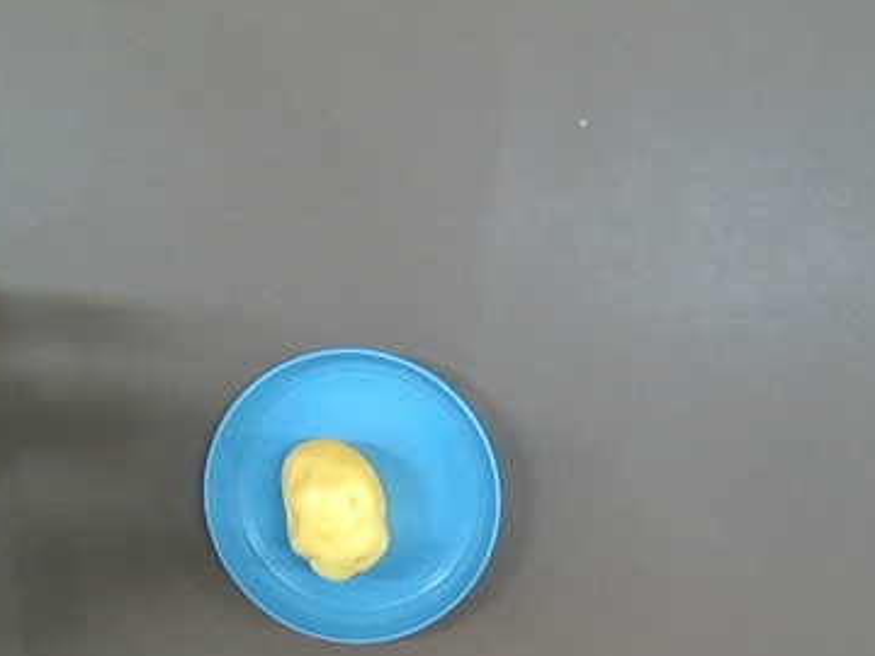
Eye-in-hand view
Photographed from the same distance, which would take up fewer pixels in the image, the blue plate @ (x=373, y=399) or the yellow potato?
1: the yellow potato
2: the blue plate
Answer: 1
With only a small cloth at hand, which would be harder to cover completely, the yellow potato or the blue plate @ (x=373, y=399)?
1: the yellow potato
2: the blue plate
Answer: 2
